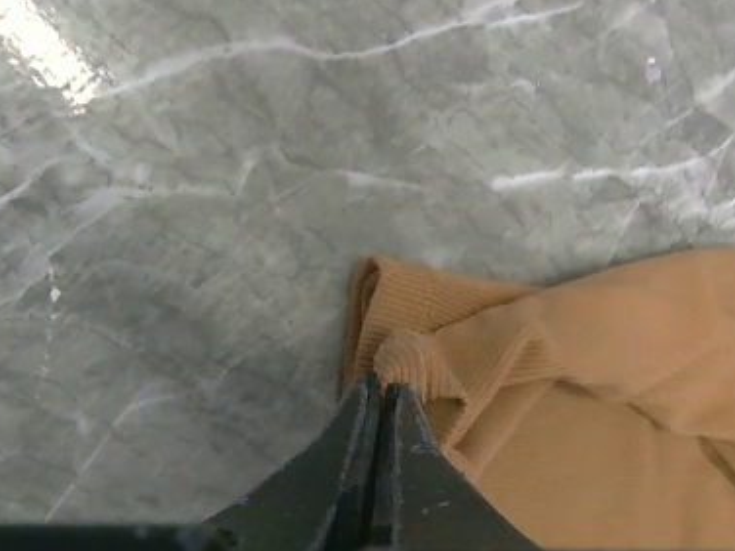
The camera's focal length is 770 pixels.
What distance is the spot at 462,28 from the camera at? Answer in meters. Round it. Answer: That's 0.20 m.
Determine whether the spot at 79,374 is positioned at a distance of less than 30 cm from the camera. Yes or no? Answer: Yes.
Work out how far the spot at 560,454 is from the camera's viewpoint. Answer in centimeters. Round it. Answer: It's roughly 24 cm from the lens.
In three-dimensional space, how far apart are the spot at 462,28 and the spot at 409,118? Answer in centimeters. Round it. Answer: Looks like 3 cm.
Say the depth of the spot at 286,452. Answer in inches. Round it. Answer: It's 8 in away.
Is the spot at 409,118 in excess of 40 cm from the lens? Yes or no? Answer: No.
